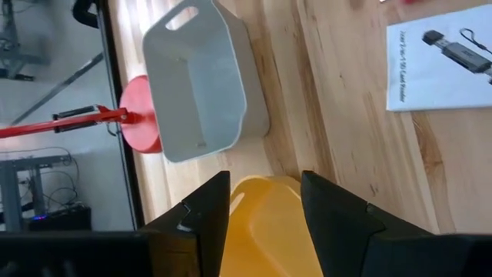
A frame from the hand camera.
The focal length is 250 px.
The gripper-frame vertical offset from the gripper line to the yellow bin seen at (269, 250) comes out to 20.8 centimetres down.
The forward offset of the yellow bin seen at (269, 250) from the gripper's fingertips along the gripper's pointing direction is 17.8 centimetres.
